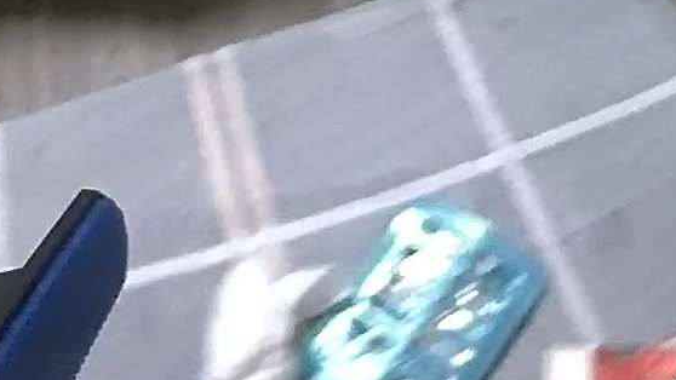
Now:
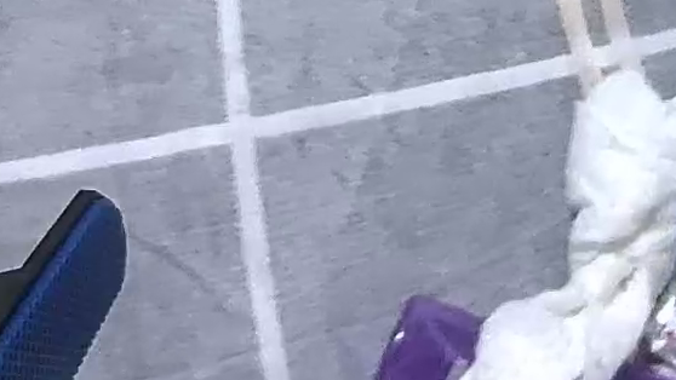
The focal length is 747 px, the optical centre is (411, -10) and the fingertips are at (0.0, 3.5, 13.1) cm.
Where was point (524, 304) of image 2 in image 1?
out of view
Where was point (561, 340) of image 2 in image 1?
out of view
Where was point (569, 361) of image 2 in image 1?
out of view
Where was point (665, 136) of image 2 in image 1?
[269, 305]
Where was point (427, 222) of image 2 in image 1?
[128, 369]
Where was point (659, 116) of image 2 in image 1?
[266, 291]
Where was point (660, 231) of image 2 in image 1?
[266, 372]
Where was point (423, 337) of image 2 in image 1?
out of view
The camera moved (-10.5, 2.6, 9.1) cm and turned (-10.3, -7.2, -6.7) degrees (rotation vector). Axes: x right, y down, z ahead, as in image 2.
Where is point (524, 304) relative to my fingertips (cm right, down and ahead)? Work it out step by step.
In image 1: out of view, so can't triangulate
Estimated depth: about 17.6 cm
Right of the camera: about 2.9 cm
Down from the camera: about 8.0 cm
Offset = (right, down, depth) - fingertips = (2.9, 8.0, 17.6) - (0.0, 3.5, 13.1) = (2.9, 4.5, 4.5) cm
Between the fingers? no
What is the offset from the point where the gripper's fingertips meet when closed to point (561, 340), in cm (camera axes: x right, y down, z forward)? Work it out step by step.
In image 1: out of view, so can't triangulate
Estimated depth: about 16.6 cm
Right of the camera: about 3.7 cm
Down from the camera: about 8.6 cm
Offset = (right, down, depth) - fingertips = (3.7, 8.6, 16.6) - (0.0, 3.5, 13.1) = (3.7, 5.1, 3.5) cm
Between the fingers? no
